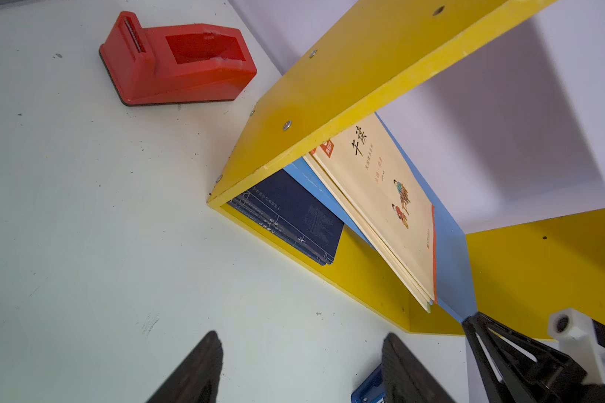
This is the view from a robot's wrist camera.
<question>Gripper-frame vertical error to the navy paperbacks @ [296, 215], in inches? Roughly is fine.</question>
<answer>You'd move 4 in down.</answer>
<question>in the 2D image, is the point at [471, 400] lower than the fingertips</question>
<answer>Yes.</answer>
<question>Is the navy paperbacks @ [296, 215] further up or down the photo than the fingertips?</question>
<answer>The navy paperbacks @ [296, 215] is further up in the photo.</answer>
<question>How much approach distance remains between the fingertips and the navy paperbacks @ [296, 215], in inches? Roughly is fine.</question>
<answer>Around 10 in to go.</answer>
